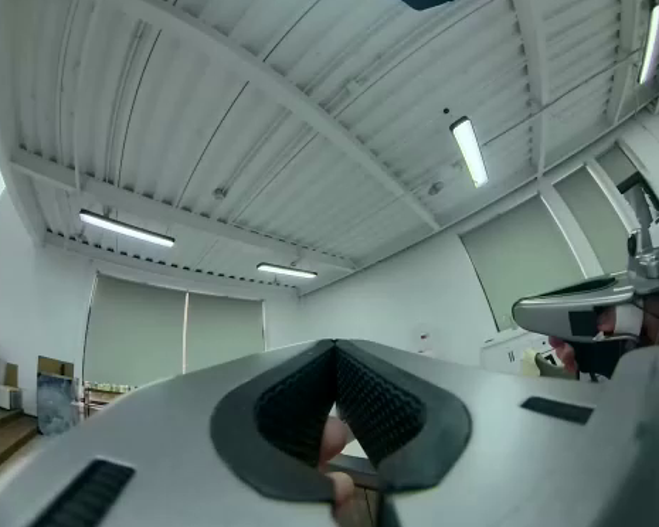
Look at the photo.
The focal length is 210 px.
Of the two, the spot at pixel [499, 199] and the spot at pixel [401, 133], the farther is the spot at pixel [499, 199].
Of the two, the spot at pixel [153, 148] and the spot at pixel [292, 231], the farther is the spot at pixel [292, 231].
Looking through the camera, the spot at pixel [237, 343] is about 4.26 meters away.
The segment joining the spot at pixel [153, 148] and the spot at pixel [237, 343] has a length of 3.92 meters.
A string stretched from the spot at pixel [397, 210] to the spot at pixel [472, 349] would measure 2.44 meters.
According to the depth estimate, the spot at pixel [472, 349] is 2.84 meters from the camera.
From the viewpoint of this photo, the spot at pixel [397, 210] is 2.96 meters away.
